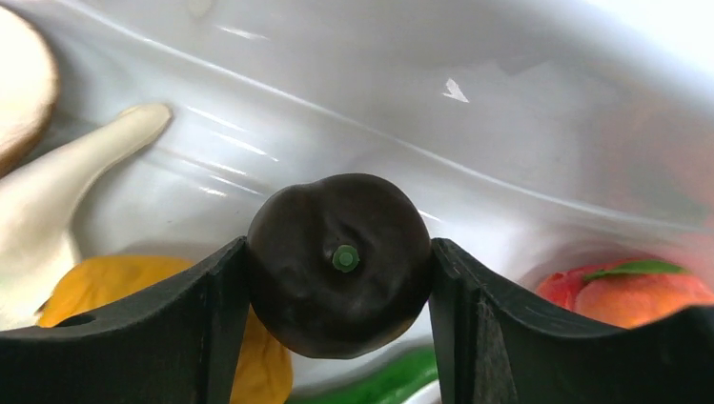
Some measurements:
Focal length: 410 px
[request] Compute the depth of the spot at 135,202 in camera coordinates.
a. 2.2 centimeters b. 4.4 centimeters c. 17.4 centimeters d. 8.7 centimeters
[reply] c
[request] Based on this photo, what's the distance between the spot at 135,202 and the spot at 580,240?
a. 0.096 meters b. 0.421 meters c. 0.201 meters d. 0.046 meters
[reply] c
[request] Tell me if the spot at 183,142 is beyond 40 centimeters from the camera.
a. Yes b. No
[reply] b
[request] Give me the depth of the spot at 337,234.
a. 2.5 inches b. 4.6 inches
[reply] b
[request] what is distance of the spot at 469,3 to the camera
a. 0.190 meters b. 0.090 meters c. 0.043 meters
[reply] a
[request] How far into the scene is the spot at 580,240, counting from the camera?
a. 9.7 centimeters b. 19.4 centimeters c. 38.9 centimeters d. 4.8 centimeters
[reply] b
